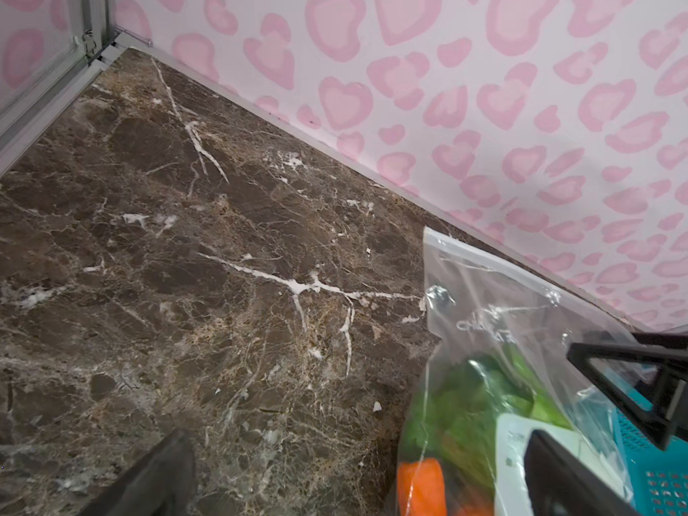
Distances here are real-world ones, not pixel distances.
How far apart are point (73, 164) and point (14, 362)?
0.16m

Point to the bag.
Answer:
(477, 318)

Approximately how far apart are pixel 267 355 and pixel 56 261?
0.18m

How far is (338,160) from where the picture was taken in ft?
1.59

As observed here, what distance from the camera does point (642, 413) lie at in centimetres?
24.0

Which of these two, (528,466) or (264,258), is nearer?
(528,466)

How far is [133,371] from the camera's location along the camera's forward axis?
0.27m

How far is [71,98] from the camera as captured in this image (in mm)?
339

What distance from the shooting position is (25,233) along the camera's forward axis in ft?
0.91

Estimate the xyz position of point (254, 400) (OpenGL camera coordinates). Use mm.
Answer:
(-77, -116, -304)

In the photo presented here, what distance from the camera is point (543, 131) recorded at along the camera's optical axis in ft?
1.46

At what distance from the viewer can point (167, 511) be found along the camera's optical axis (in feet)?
0.28

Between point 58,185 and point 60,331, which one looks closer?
point 60,331

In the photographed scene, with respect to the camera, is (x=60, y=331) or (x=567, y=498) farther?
(x=60, y=331)

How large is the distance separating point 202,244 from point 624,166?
0.56 meters

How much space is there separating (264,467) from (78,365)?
6.20 inches

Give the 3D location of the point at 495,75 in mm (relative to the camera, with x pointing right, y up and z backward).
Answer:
(181, 204, -400)

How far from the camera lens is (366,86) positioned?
43.3cm
